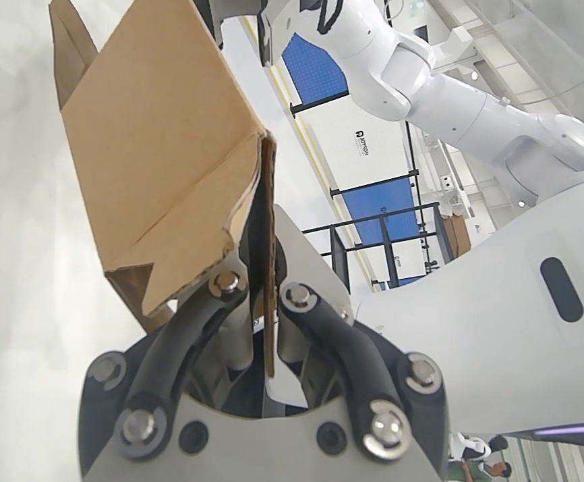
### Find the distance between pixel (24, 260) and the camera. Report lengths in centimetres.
about 21.3 centimetres

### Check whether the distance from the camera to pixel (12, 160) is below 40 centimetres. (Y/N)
Y

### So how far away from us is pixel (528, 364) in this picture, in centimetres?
about 35.4 centimetres

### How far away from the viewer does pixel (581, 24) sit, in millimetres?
about 3579 millimetres

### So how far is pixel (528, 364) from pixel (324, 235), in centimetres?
about 272.4 centimetres

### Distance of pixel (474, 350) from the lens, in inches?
about 15.7 inches

